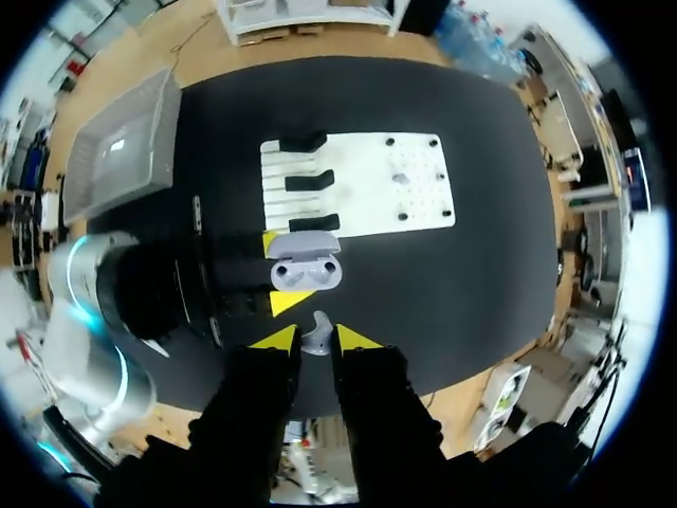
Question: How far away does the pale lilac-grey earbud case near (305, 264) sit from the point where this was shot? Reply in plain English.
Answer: 15.0 centimetres.

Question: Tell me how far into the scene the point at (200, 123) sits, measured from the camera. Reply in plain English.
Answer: I'd say 30.8 centimetres.

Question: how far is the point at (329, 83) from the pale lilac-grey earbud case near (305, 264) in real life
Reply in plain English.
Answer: 33.8 centimetres or so.

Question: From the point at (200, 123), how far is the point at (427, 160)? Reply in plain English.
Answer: It's about 39.6 centimetres.

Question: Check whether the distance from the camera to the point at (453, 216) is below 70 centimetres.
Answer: yes

